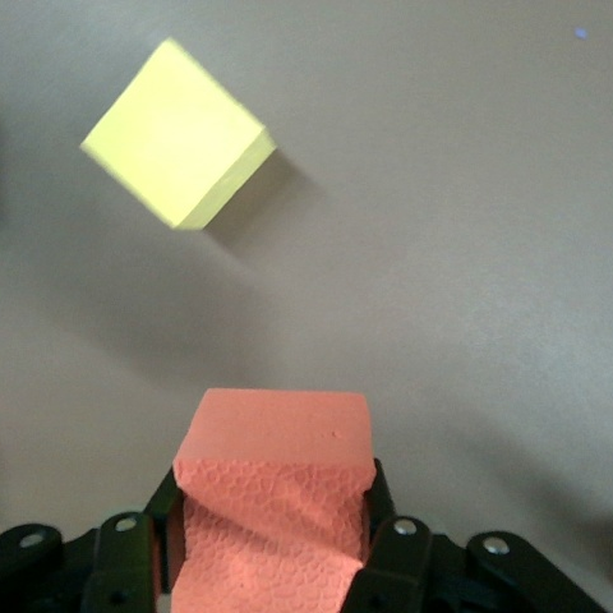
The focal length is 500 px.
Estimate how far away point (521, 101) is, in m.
0.276
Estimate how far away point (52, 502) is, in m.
0.329
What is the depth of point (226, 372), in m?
0.309
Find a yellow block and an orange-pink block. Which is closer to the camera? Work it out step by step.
Yellow block: at (175, 139), depth: about 22.8 cm
Orange-pink block: at (275, 471), depth: about 13.1 cm
Compare the depths: 13.1 < 22.8
Answer: orange-pink block
